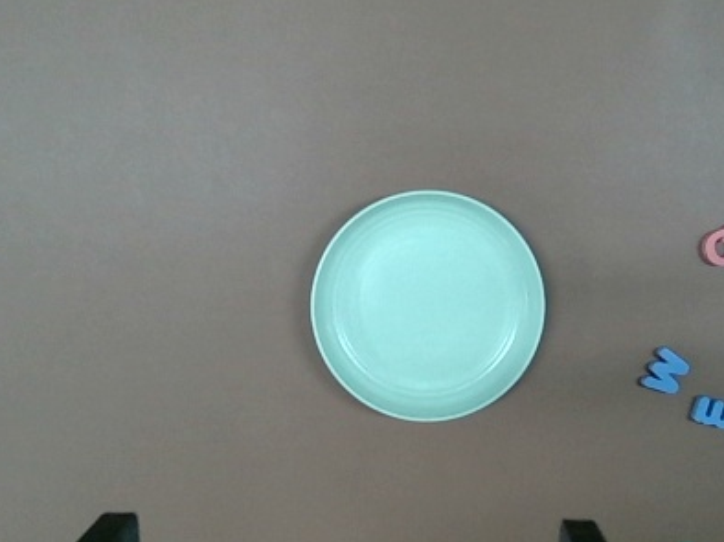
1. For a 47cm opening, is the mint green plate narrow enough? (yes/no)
yes
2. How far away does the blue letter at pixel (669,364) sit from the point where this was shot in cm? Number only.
63.8
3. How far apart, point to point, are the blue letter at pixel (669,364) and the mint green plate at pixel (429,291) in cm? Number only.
22.7
